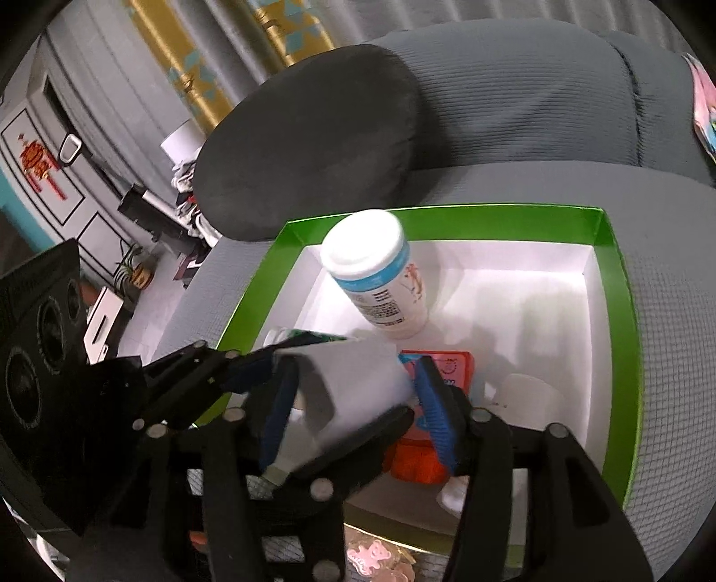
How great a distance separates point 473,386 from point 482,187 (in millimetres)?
233

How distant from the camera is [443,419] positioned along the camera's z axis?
0.077 meters

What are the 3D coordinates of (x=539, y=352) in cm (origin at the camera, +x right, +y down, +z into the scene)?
(12.6, 4.1, 16.0)

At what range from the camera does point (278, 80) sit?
32.9 cm

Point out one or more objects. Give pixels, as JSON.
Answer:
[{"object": "white carton", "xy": [358, 381]}, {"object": "green-rimmed box", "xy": [619, 286]}, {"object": "grey sofa", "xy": [662, 250]}]

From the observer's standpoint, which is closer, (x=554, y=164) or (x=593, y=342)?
(x=593, y=342)

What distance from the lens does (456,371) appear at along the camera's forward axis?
0.147 meters

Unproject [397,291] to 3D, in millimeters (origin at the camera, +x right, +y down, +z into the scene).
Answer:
(22, -1, 161)

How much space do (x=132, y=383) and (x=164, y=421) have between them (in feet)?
0.122

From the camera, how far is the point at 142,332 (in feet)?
4.436

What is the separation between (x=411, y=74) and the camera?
0.706 ft

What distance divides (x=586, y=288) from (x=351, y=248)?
18.1 cm

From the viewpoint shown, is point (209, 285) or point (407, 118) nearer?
point (407, 118)

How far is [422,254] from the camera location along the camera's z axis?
0.225 metres

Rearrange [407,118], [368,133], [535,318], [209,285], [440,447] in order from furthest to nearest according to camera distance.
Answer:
[209,285] > [368,133] > [407,118] > [535,318] > [440,447]

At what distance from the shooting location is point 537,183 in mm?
257

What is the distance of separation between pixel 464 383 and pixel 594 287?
12.0 centimetres

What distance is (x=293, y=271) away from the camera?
0.263 metres
